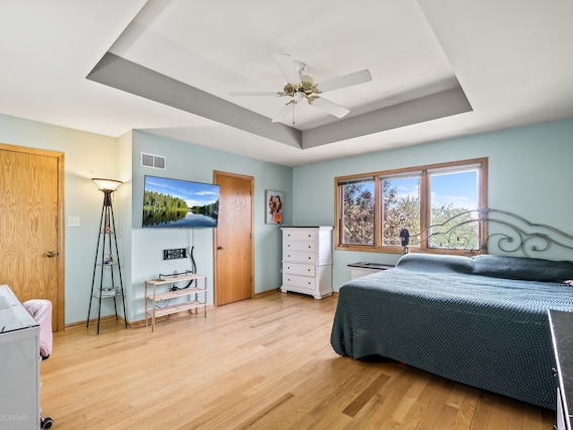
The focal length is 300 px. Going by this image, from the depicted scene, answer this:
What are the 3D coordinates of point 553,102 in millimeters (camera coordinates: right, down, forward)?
(2502, -1059, 2919)

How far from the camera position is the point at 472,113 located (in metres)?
3.15

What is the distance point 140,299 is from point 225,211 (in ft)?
5.67

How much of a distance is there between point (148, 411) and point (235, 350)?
1035 mm

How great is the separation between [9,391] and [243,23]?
2442 millimetres

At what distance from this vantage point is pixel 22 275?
3119mm

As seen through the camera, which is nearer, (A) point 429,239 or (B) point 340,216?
(A) point 429,239

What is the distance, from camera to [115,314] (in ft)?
12.3

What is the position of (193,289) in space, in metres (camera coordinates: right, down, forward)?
(-1.20, 0.97, 3.83)

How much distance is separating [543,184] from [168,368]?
14.2 feet

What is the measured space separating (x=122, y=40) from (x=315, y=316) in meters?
3.63

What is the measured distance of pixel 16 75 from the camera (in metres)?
2.22

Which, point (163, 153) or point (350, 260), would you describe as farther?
point (350, 260)

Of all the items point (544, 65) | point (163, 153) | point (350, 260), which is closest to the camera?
point (544, 65)

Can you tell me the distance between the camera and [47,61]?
80.9 inches

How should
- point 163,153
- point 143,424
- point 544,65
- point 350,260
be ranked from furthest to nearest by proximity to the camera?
point 350,260, point 163,153, point 544,65, point 143,424

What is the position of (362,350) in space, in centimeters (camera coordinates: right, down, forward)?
(68, 123, 273)

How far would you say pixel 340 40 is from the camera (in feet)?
7.60

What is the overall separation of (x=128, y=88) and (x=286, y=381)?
277 cm

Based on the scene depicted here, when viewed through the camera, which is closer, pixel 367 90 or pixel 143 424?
pixel 143 424

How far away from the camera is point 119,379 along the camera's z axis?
2.38 m

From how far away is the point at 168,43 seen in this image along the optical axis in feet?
7.51

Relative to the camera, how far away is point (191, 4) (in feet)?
6.21
